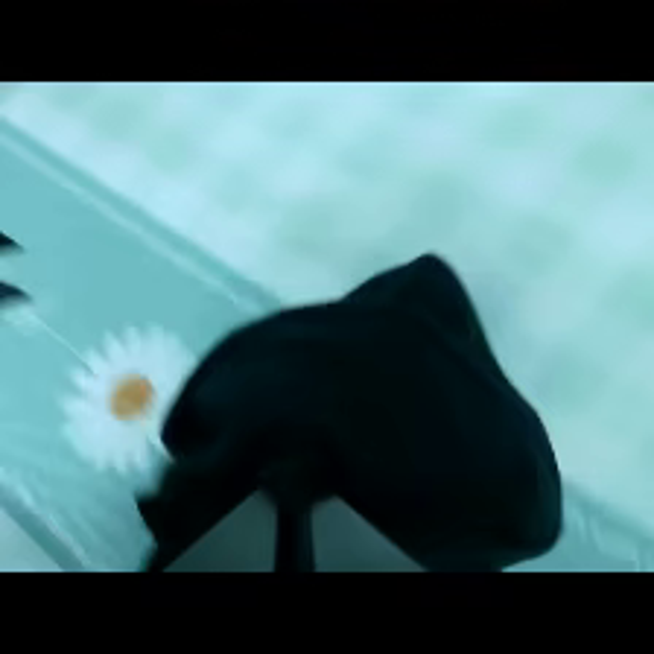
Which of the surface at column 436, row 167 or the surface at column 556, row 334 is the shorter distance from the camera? The surface at column 556, row 334
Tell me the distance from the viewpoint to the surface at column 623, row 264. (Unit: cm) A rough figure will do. 45 cm
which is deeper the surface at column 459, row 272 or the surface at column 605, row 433 The surface at column 459, row 272
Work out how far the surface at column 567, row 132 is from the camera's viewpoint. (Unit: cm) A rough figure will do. 50 cm
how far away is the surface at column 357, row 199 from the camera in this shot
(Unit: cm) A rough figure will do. 53 cm
